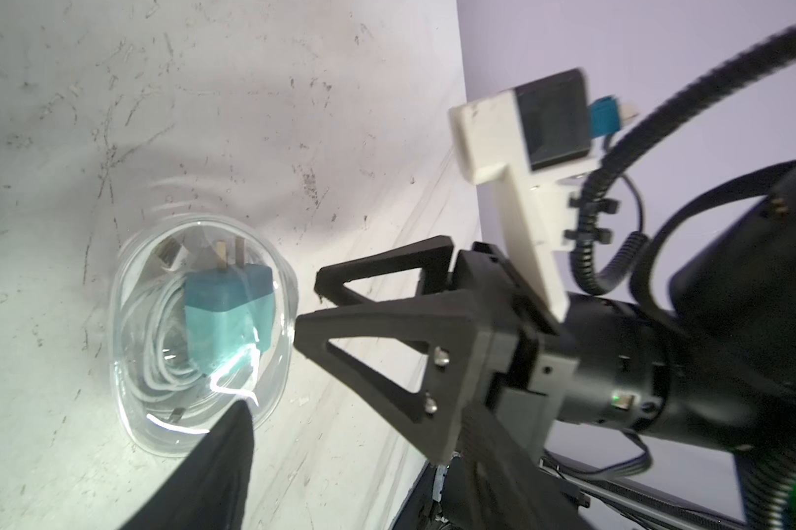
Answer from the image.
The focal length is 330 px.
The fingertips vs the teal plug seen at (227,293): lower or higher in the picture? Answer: The fingertips are lower in the picture.
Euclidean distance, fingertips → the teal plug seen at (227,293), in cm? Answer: My estimate: 9.8 centimeters.
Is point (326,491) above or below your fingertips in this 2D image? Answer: Point (326,491) appears below the fingertips in the 2D image.
